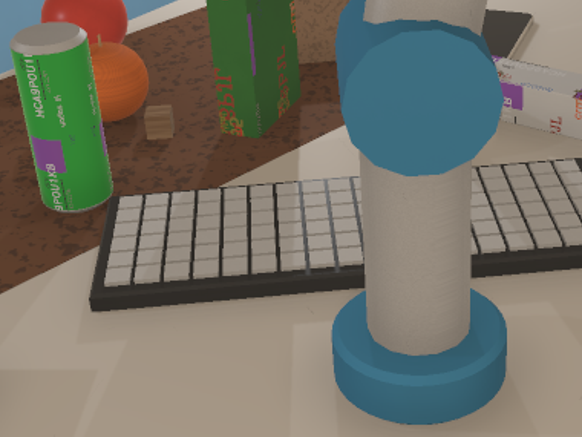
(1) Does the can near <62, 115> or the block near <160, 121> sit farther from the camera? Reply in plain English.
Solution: My answer is the block.
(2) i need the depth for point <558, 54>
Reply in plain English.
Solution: It's roughly 1.035 m from the lens.
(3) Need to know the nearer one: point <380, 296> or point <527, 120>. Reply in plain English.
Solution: Point <380, 296> is in front.
